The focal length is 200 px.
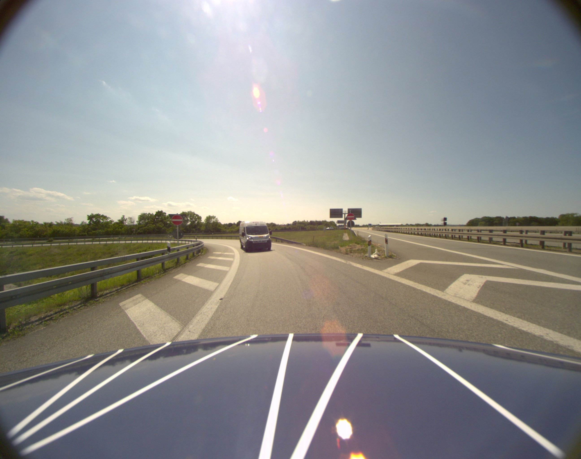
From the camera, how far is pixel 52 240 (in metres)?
59.7

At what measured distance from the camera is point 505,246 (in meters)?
13.4

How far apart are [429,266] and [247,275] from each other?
6.87m

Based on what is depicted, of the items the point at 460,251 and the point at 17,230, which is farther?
the point at 17,230

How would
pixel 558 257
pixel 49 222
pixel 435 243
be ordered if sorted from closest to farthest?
pixel 558 257 < pixel 435 243 < pixel 49 222

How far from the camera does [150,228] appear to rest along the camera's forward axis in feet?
247

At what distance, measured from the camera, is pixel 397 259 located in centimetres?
950

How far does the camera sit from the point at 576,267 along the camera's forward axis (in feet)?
22.1

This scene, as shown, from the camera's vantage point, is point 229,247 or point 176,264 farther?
point 229,247

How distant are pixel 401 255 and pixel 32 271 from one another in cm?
6023

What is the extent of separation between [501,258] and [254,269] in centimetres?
1044

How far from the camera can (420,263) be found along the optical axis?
8.13m

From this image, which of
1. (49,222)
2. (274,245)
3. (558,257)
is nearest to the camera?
(558,257)

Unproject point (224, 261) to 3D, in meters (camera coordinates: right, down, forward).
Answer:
(-3.93, 1.76, 12.02)

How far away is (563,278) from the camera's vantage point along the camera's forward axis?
5.46 meters

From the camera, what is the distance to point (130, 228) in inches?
2916

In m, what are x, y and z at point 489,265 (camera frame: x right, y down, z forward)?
(7.07, 1.22, 7.29)

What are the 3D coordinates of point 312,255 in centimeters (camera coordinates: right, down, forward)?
(126, 144, 1230)

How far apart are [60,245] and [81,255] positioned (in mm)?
11996

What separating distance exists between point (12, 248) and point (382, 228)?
8890cm

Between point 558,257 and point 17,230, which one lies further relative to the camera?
point 17,230

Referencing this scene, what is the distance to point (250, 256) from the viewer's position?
13.5 metres

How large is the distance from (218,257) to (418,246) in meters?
13.7
